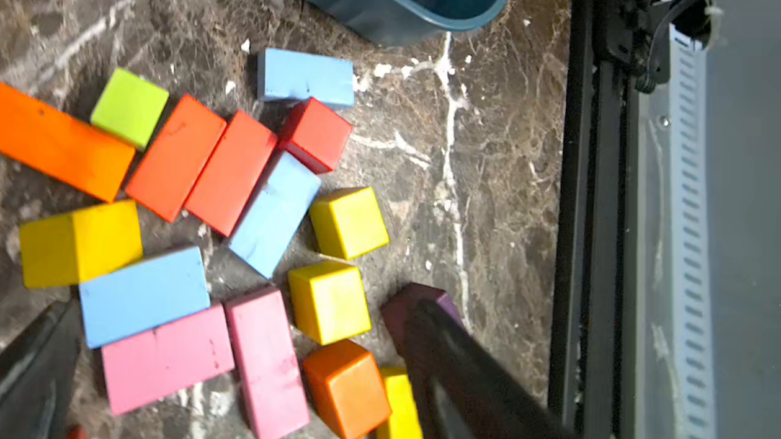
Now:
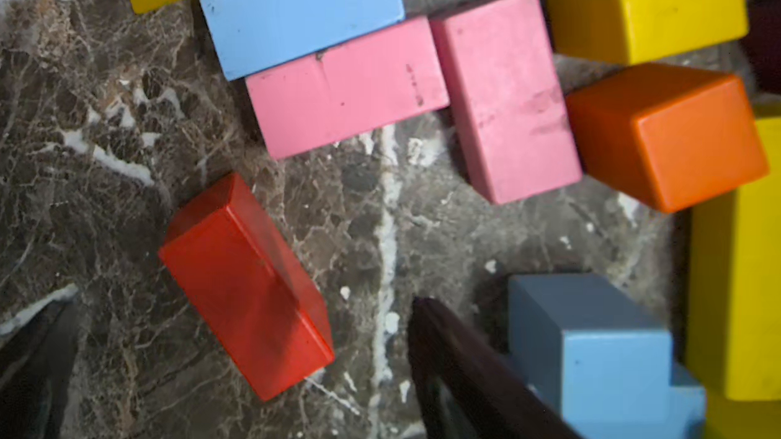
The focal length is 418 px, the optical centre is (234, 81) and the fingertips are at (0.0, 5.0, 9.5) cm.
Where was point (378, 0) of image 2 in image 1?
[194, 293]
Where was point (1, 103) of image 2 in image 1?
out of view
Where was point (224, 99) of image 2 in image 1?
[82, 360]
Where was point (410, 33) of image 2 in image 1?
[213, 316]
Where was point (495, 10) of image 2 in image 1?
[259, 304]
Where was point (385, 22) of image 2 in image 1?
[198, 308]
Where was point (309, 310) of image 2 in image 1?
out of view
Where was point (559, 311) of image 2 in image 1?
out of view
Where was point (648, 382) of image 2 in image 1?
out of view
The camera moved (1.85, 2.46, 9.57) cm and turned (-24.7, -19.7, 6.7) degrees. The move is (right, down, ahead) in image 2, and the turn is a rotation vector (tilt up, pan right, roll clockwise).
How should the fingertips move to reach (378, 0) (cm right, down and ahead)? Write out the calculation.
Same point in image 1: (194, 293)
Lens distortion: small, but non-square pixels can throw off triangulation
Depth by eye ≈ 12.9 cm
Right of the camera ≈ 4.5 cm
Down from the camera ≈ -2.3 cm
From the fingertips = (right, down, depth) - fingertips = (4.5, -2.3, 12.9) - (0.0, 5.0, 9.5) = (4.5, -7.3, 3.4) cm
Between the fingers? no
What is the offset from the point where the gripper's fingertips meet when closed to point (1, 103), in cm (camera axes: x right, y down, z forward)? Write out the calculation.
Same point in image 1: out of view, so can't triangulate
Depth by eye ≈ 16.1 cm
Right of the camera = (x - centre x) × depth / focal length = (1 - 234) × 16.1 / 418 = -9.0 cm
Down from the camera = (y - centre y) × depth / focal length = (103 - 81) × 16.1 / 418 = 0.8 cm
From the fingertips = (right, down, depth) - fingertips = (-9.0, 0.8, 16.1) - (0.0, 5.0, 9.5) = (-9.0, -4.2, 6.6) cm
Between the fingers? no
